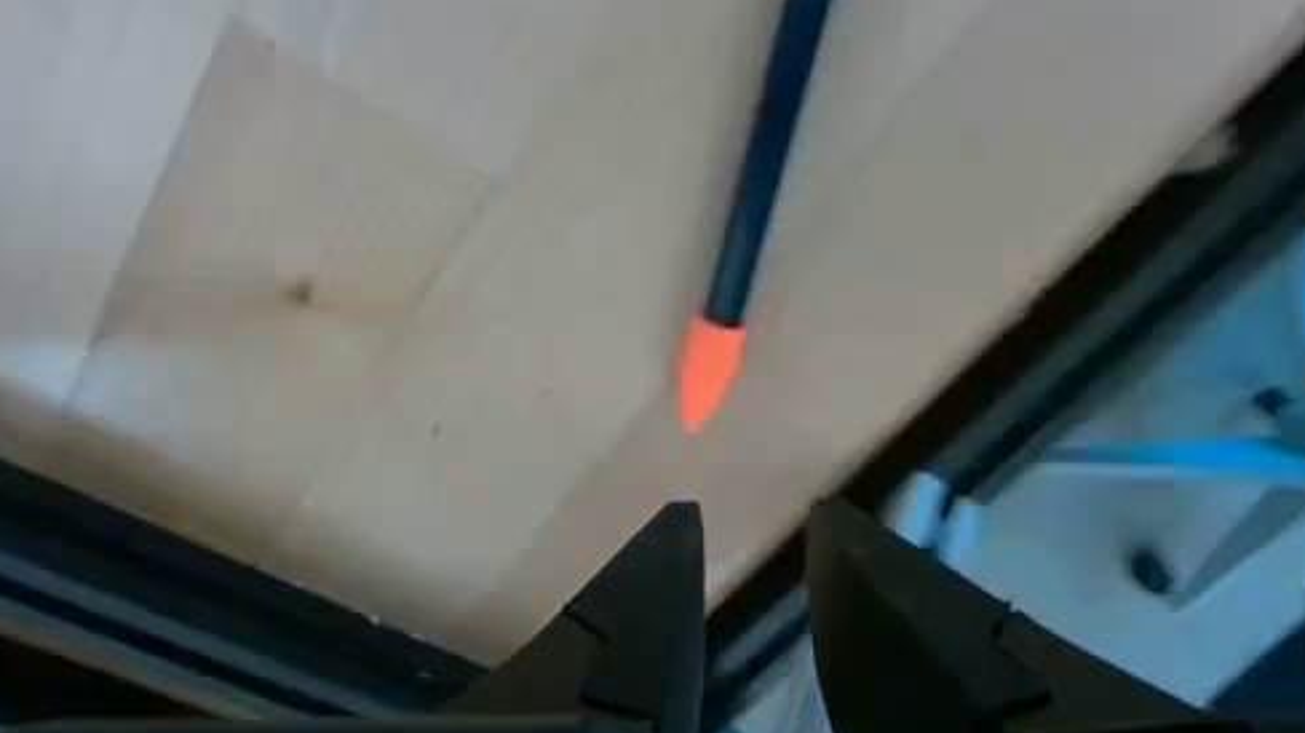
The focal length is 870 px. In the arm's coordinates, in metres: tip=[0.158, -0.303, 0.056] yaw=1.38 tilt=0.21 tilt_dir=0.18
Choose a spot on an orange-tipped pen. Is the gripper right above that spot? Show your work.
Orange-tipped pen: at (709, 343)
Going straight down, the gripper lands at: (698, 328)
Gap right in the image ≈ 0.003 m
Gap up in the image ≈ -0.003 m
Image right, in the arm's axes = (cos(yaw), sin(yaw)) = (cos(1.38), sin(1.38)) = (0.190, 0.982)
Image up, in the arm's axes = (-sin(yaw), cos(yaw)) = (-0.982, 0.190)
Move = gap right × image right + gap up × image up = 0.003 × (0.190, 0.982) + (-0.003) × (-0.982, 0.190) = (0.004, 0.002) m
Goal = tip + move = (0.158, -0.303) + (0.004, 0.002) = (0.162, -0.301) m
Distance to move = √(0.004² + 0.002²) = 0.004 m
Lined up (within 0.02 m)? 0.004 < 0.02, so yes
